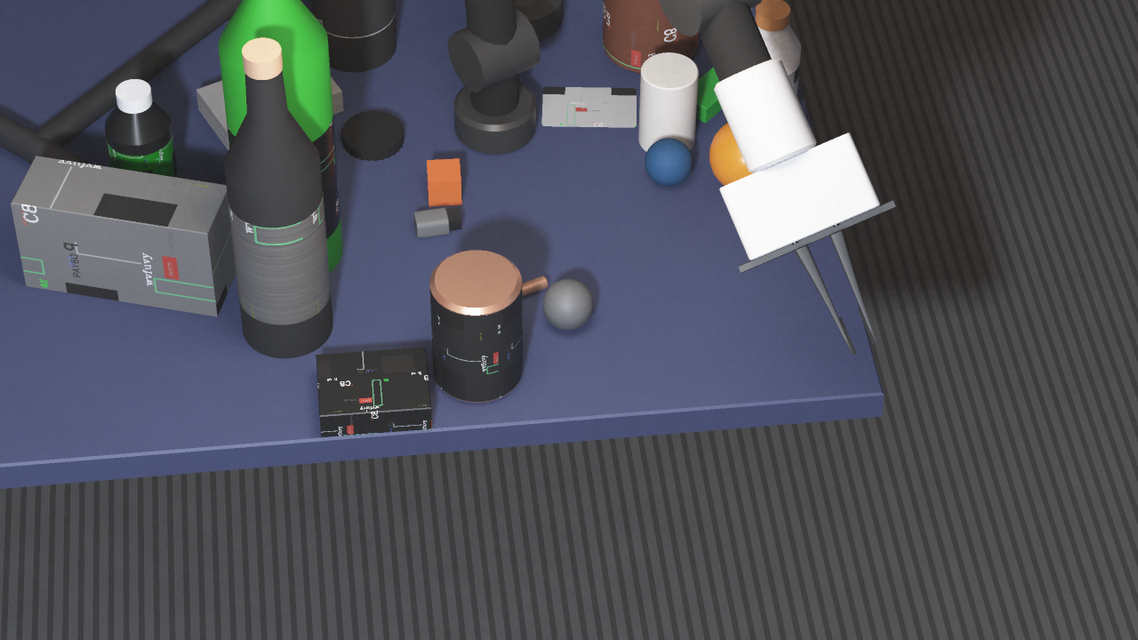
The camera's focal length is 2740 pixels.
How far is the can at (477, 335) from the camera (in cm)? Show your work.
Actual size ≈ 12.6 cm
Endpoints: (474, 250), (480, 402)
Apparent size = √((480 - 474)² + (402 - 250)²) = 152 px
Depth = focal length · actual size / apparent size = 2740 · 12.6 / 152 = 227.1 cm
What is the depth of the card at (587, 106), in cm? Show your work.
Actual size ≈ 8.5 cm
Endpoints: (542, 106), (635, 107)
Apparent size = √((635 - 542)² + (107 - 106)²) = 93 px
Depth = focal length · actual size / apparent size = 2740 · 8.5 / 93 = 250.4 cm
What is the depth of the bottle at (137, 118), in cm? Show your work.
Actual size ≈ 8.1 cm
Endpoints: (132, 79), (144, 171)
Apparent size = √((144 - 132)² + (171 - 79)²) = 93 px
Depth = focal length · actual size / apparent size = 2740 · 8.1 / 93 = 238.6 cm
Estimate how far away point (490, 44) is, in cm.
238.5
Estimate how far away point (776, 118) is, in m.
2.073
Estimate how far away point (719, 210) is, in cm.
241.1
